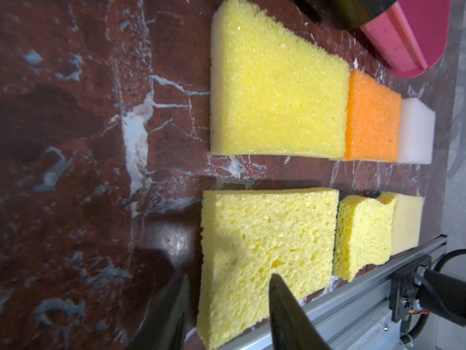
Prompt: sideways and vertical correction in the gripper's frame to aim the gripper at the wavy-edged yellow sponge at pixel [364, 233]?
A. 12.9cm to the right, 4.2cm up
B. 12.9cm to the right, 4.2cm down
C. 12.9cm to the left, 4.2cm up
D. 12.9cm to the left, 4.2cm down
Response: B.

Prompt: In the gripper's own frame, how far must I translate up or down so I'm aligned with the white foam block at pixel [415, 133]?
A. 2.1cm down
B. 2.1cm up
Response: B.

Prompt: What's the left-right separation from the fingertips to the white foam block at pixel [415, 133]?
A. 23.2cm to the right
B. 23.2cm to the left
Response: A.

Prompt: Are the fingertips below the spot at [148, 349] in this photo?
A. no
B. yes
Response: A.

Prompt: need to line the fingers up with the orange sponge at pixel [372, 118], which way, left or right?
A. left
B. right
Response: B.

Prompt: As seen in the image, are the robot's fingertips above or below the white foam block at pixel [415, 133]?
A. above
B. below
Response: B.

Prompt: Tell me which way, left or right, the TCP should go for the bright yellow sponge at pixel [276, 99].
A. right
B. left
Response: A.

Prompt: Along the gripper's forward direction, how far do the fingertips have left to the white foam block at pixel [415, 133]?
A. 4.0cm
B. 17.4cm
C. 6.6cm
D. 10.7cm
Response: B.

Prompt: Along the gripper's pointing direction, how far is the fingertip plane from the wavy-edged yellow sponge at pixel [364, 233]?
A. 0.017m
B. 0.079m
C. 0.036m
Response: B.

